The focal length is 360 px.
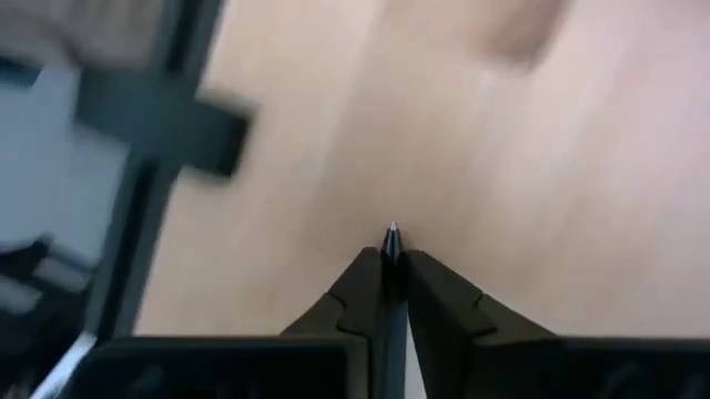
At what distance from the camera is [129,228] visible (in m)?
0.081

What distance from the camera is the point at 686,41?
68mm

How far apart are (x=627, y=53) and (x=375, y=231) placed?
2.39 inches

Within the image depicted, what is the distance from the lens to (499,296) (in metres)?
0.081

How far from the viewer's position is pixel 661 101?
7.0cm

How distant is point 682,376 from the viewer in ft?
0.112

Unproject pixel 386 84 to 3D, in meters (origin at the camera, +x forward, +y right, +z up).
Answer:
(0.071, 0.006, 0.023)

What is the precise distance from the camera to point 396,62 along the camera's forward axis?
7.0 centimetres

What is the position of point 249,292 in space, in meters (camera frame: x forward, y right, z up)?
(0.082, -0.025, -0.021)

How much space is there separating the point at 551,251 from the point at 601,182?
1.8cm

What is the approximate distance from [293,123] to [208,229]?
1.20 inches

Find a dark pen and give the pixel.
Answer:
[391,237]

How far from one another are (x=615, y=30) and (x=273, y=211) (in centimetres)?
7.7

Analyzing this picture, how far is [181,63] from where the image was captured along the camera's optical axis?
0.243 feet

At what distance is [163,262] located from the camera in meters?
0.082
